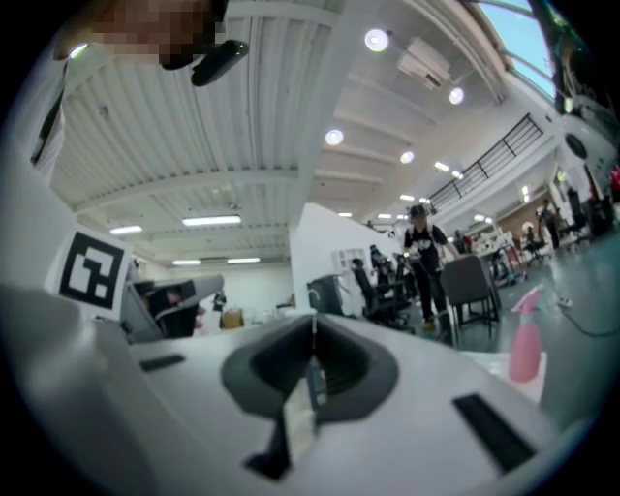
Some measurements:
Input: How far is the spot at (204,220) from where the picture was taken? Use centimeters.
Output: Around 230.0 cm.
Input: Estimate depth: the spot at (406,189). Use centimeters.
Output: Around 573.9 cm.
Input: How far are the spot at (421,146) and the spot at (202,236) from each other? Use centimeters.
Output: Around 848.1 cm.
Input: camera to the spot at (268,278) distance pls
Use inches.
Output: Around 223.5 in.
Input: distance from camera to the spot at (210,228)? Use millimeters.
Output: Around 3188 mm.
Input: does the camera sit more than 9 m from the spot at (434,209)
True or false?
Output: False.
